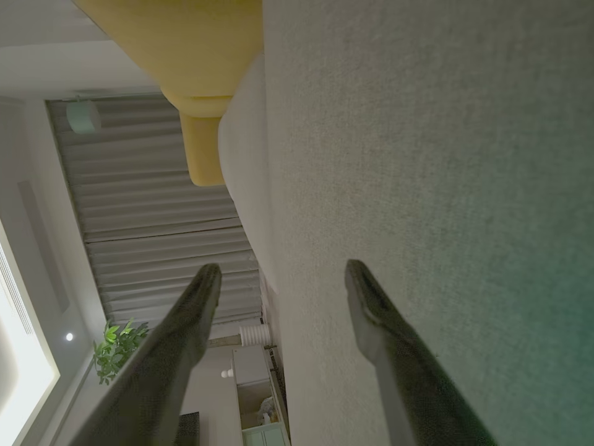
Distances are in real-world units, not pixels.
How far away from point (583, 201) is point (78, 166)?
4.179 m

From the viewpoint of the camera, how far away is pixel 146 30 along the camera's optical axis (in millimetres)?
560

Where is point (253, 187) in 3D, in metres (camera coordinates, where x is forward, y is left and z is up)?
(0.712, 0.102, 0.082)

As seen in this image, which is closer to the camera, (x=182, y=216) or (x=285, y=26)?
(x=285, y=26)

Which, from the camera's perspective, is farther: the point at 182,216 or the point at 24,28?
the point at 182,216

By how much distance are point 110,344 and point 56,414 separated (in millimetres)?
797

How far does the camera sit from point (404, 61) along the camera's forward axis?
0.398 ft

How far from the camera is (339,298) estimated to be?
0.634 ft

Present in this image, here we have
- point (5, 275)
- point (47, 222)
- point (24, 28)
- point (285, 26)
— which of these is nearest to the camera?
point (285, 26)

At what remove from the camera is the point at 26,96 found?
2797mm

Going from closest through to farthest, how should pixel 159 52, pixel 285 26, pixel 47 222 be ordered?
pixel 285 26 < pixel 159 52 < pixel 47 222

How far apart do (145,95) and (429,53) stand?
392.1 cm

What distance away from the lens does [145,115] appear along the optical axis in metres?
3.407

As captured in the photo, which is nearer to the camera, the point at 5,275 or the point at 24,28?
the point at 24,28

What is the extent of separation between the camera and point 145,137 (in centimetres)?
345.0

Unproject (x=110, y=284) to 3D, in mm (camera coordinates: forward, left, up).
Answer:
(3678, 2371, -771)

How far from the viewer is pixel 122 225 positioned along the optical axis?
3581 mm

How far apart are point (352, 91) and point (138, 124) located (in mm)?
3864

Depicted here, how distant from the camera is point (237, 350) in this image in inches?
124.02

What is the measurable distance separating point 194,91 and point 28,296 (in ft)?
9.616

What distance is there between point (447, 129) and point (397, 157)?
0.99 inches

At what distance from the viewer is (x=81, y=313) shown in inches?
140.59

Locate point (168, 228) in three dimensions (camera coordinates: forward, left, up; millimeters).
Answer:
(3723, 1602, -73)
